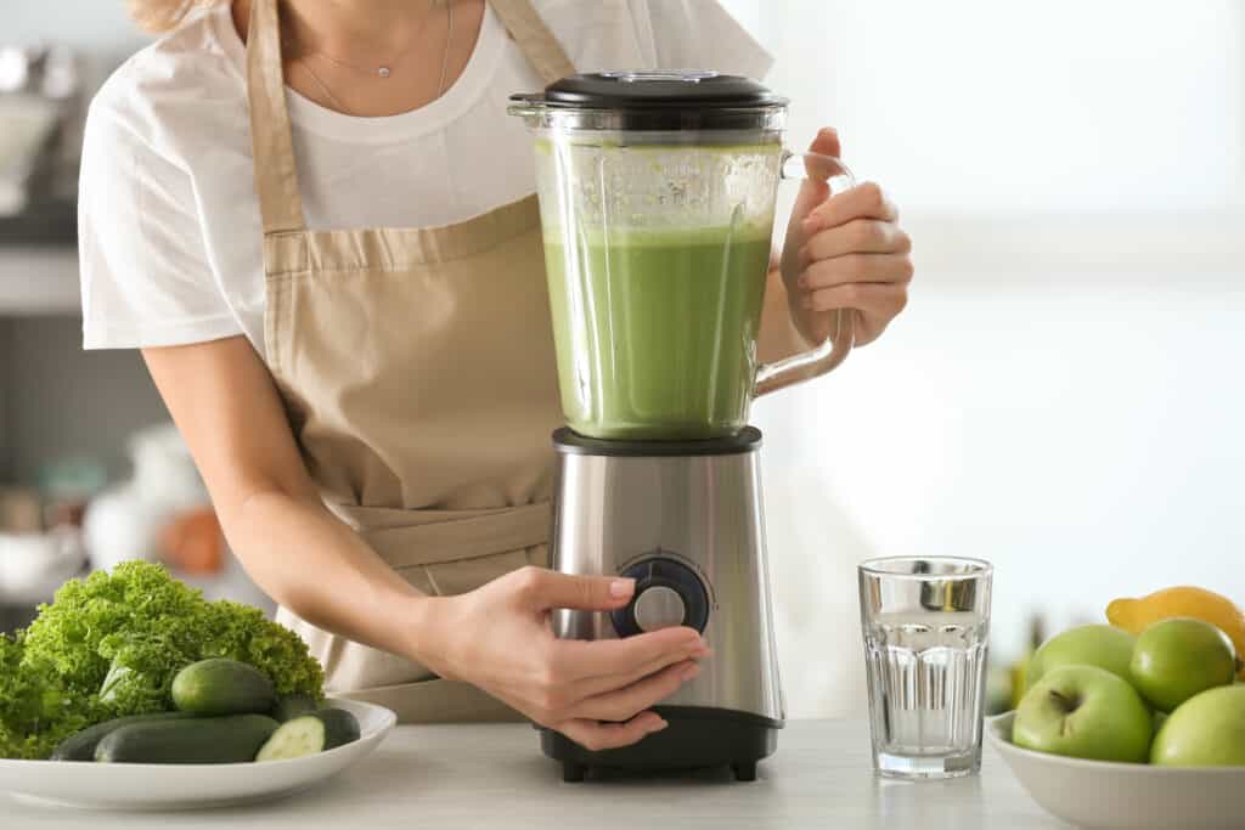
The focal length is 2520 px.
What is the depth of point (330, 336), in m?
1.721
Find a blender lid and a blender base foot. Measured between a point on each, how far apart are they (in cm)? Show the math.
Blender lid: at (655, 100), depth ≈ 140.0 cm
Blender base foot: at (677, 744), depth ≈ 145.0 cm
Difference in the image plane ≈ 36.5 cm
Depth difference = 145.0 - 140.0 = 5.0 cm
Distance = √(difference in the image plane² + depth difference²) = √(36.5² + 5.0²) = 36.8 cm
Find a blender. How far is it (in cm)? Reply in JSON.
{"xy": [669, 379], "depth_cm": 145.4}
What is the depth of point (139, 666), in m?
1.449
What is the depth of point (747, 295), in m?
1.463
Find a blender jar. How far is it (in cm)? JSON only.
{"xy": [662, 248], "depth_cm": 143.7}
